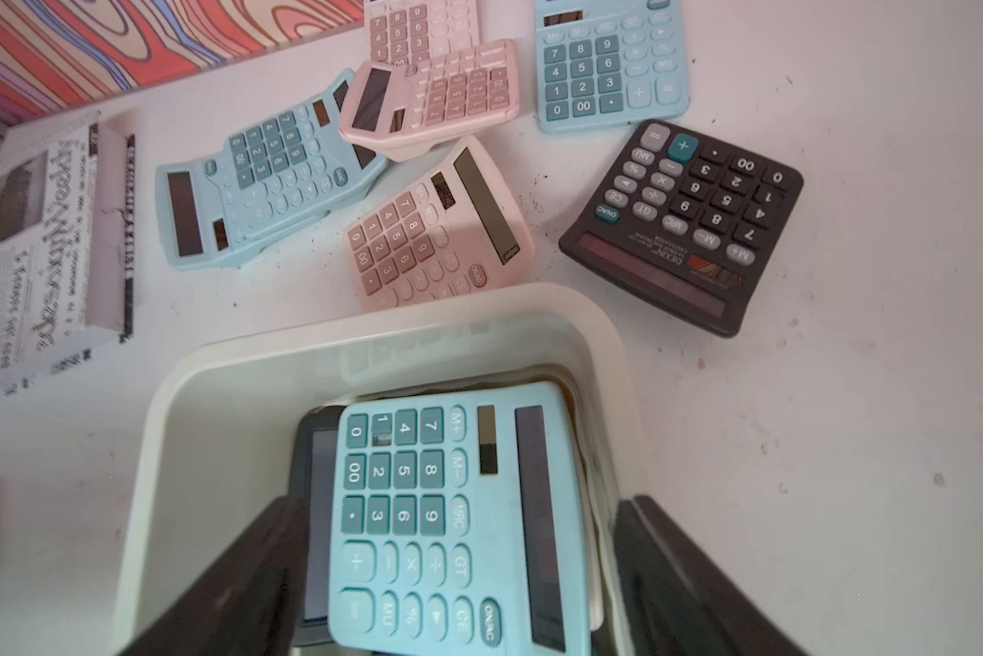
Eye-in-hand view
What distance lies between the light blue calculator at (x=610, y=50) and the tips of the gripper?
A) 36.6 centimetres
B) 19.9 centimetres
A
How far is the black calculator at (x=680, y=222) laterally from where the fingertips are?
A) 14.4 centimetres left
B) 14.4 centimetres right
B
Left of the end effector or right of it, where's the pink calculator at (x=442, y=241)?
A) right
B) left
B
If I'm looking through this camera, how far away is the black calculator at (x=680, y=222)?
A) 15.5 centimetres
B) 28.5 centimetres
B
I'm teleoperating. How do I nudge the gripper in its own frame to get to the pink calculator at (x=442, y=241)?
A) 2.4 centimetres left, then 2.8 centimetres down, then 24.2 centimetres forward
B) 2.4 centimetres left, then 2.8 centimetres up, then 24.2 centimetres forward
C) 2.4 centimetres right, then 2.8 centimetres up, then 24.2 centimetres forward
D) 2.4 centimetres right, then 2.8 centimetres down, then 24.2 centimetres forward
A
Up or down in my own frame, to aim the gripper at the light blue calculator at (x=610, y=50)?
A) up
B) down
A
